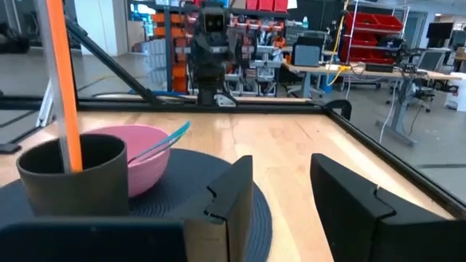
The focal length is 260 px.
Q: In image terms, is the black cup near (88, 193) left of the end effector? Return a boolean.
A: True
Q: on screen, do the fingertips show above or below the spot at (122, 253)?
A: Above
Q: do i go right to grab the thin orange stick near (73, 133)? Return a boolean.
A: False
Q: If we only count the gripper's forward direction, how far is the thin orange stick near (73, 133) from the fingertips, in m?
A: 0.066 metres
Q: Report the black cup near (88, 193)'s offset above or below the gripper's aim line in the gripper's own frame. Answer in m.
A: Down 0.067 metres
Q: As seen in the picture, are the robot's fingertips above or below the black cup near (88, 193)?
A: Above
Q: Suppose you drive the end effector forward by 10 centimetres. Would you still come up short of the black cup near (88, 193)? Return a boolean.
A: False
